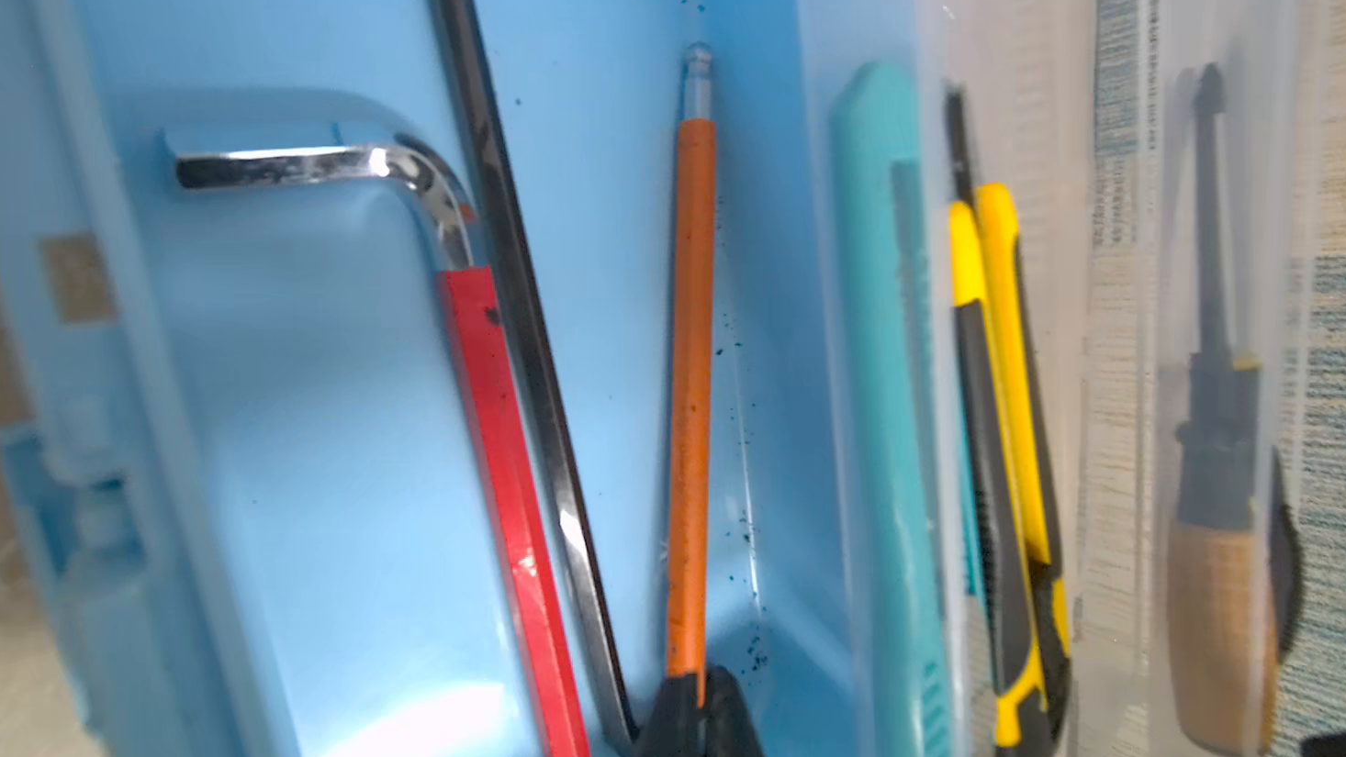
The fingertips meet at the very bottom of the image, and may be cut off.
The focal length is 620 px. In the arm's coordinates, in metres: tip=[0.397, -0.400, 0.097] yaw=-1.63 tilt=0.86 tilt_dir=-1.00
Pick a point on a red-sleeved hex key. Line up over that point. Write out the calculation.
Red-sleeved hex key: pixel (510, 496)
Spot straight below the gripper: (480, 587)
Error right in the image ≈ 0.004 m
Error up in the image ≈ 0.021 m
Image right, in the arm's axes = (cos(yaw), sin(yaw)) = (cos(-1.63), sin(-1.63)) = (-0.059, -0.998)
Image up, in the arm's axes = (-sin(yaw), cos(yaw)) = (0.998, -0.059)
Move = error right * image right + error up * image up = 0.004 * (-0.059, -0.998) + 0.021 * (0.998, -0.059) = (0.021, -0.005) m
Goal = tip + move = (0.397, -0.400) + (0.021, -0.005) = (0.418, -0.405) m
Length of the move = sqrt(0.021^2 + (-0.005)^2) = 0.022 m
Already lined up (within 0.02 m)? 0.022 >= 0.02, so no
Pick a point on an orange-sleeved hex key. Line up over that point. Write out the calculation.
Orange-sleeved hex key: pixel (690, 400)
Spot straight below the gripper: (480, 587)
Error right in the image ≈ 0.061 m
Error up in the image ≈ 0.040 m
Image right, in the arm's axes = (cos(yaw), sin(yaw)) = (cos(-1.63), sin(-1.63)) = (-0.059, -0.998)
Image up, in the arm's axes = (-sin(yaw), cos(yaw)) = (0.998, -0.059)
Move = error right * image right + error up * image up = 0.061 * (-0.059, -0.998) + 0.040 * (0.998, -0.059) = (0.036, -0.063) m
Goal = tip + move = (0.397, -0.400) + (0.036, -0.063) = (0.433, -0.463) m
Length of the move = sqrt(0.036^2 + (-0.063)^2) = 0.073 m
Already lined up (within 0.02 m)? 0.073 >= 0.02, so no
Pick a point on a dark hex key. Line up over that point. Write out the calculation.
Dark hex key: pixel (510, 258)
Spot straight below the gripper: (480, 587)
Error right in the image ≈ 0.004 m
Error up in the image ≈ 0.073 m
Image right, in the arm's axes = (cos(yaw), sin(yaw)) = (cos(-1.63), sin(-1.63)) = (-0.059, -0.998)
Image up, in the arm's axes = (-sin(yaw), cos(yaw)) = (0.998, -0.059)
Move = error right * image right + error up * image up = 0.004 * (-0.059, -0.998) + 0.073 * (0.998, -0.059) = (0.073, -0.008) m
Goal = tip + move = (0.397, -0.400) + (0.073, -0.008) = (0.470, -0.408) m
Length of the move = sqrt(0.073^2 + (-0.008)^2) = 0.073 m
Already lined up (within 0.02 m)? 0.073 >= 0.02, so no
